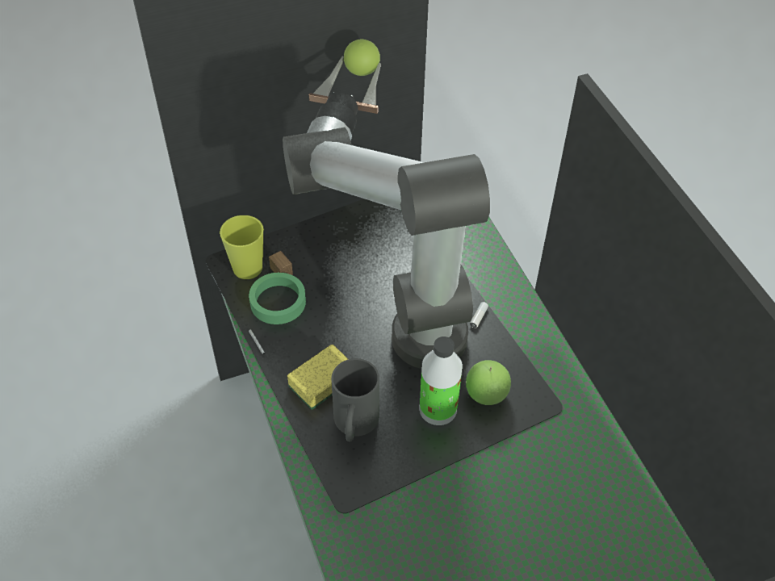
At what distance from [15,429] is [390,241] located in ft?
3.971

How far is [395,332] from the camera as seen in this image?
1.597 m

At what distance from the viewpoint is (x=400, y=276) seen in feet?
4.977

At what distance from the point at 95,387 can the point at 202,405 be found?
287mm

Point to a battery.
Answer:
[479,315]

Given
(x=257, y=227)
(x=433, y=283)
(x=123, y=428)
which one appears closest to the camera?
(x=433, y=283)

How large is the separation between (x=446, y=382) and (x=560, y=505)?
0.254 meters

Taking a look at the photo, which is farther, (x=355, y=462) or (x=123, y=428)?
(x=123, y=428)

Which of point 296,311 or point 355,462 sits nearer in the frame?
point 355,462

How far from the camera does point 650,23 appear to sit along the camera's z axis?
11.478 feet

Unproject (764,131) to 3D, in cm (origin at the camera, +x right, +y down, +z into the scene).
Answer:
(123.4, -51.8, 313.0)

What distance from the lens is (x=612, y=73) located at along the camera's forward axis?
3316 mm

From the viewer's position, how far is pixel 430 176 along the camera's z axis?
4.255 ft

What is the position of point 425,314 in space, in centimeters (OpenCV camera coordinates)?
(5.9, 3.7, 149.6)

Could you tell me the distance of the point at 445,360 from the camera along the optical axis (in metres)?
1.413

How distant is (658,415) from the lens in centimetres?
180.0

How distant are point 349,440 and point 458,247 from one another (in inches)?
13.34

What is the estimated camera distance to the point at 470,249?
176.4 centimetres
